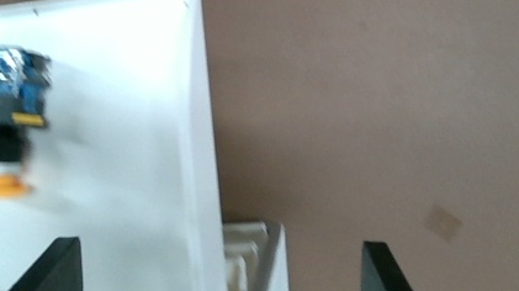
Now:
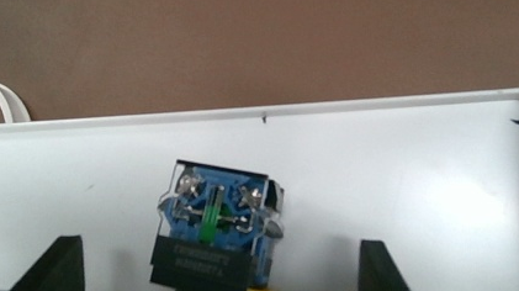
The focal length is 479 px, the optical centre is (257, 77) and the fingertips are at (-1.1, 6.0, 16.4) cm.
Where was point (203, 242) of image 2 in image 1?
out of view
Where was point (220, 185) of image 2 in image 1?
out of view
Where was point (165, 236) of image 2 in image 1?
out of view
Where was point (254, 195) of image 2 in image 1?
[16, 62]
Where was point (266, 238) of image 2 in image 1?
[31, 87]
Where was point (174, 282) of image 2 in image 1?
out of view
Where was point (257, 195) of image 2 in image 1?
[18, 62]
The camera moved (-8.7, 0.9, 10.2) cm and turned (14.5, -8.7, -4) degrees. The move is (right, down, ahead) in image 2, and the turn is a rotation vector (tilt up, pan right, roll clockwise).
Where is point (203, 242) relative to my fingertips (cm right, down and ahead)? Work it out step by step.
In image 1: out of view, so can't triangulate
Depth ≈ 15.4 cm
Right of the camera = (x − centre x) × depth ÷ focal length = (203 − 257) × 15.4 ÷ 479 = -1.7 cm
Down from the camera = (y − centre y) × depth ÷ focal length = (242 − 77) × 15.4 ÷ 479 = 5.3 cm
From the fingertips = (right, down, depth) − fingertips = (-1.7, 5.3, 15.4) − (-1.1, 6.0, 16.4) = (-0.6, -0.7, -1.0) cm
Is that point where the fingertips would close? yes
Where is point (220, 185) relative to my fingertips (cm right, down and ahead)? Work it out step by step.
In image 1: out of view, so can't triangulate
Depth ≈ 16.1 cm
Right of the camera = (x − centre x) × depth ÷ focal length = (220 − 257) × 16.1 ÷ 479 = -1.2 cm
Down from the camera = (y − centre y) × depth ÷ focal length = (185 − 77) × 16.1 ÷ 479 = 3.6 cm
From the fingertips = (right, down, depth) − fingertips = (-1.2, 3.6, 16.1) − (-1.1, 6.0, 16.4) = (-0.1, -2.4, -0.3) cm
Is that point where the fingertips would close? no
